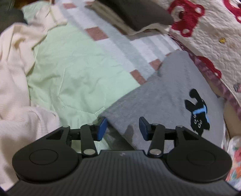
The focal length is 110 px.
Q1. What's the 3D distance the green quilt @ (72, 63) to the grey garment @ (173, 93)? In centimetres, please.
A1. 29.7 cm

Q2. How far does the camera sit from the green quilt @ (72, 63)? In centimetres, please.
A2. 22.5 cm

Q3. Depth reading at the grey garment @ (173, 93)? In centimetres, please.
A3. 33.4 cm

